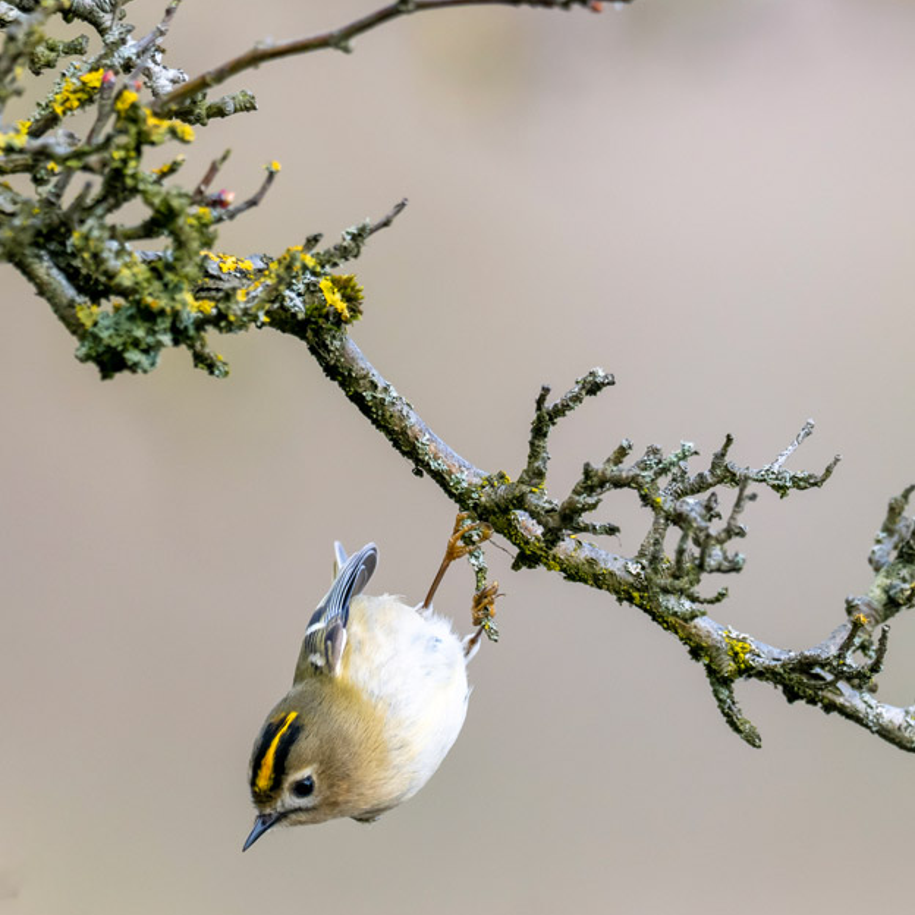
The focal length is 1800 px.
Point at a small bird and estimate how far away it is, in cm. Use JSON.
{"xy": [367, 700], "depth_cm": 38.6}
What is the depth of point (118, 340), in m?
0.264
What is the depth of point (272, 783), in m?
0.369
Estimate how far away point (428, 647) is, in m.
0.401
